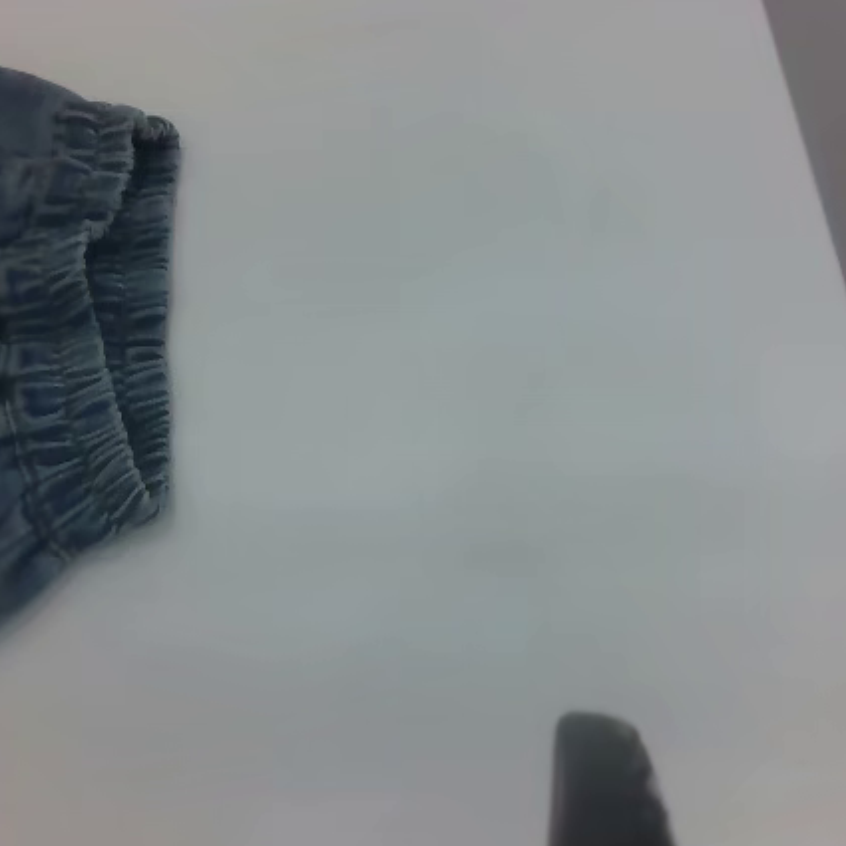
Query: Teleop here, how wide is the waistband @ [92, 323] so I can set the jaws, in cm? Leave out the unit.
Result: 6.9
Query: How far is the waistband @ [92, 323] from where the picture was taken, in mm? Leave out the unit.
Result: 528
